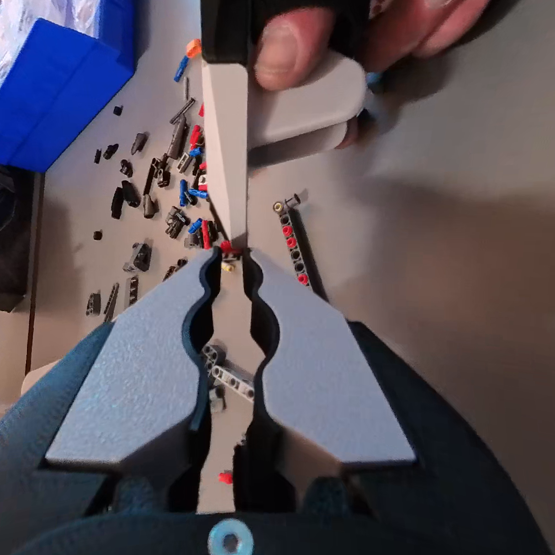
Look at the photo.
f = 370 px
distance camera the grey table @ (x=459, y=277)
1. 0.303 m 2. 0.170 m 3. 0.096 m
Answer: 2
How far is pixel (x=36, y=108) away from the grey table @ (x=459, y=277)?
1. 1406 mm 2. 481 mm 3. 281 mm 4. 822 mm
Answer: 2
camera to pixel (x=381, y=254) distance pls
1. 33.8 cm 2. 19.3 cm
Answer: 2
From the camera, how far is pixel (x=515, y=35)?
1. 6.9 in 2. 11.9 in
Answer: 1
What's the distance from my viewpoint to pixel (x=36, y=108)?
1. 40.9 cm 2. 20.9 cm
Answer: 1
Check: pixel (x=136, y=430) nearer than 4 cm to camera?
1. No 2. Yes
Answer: 1
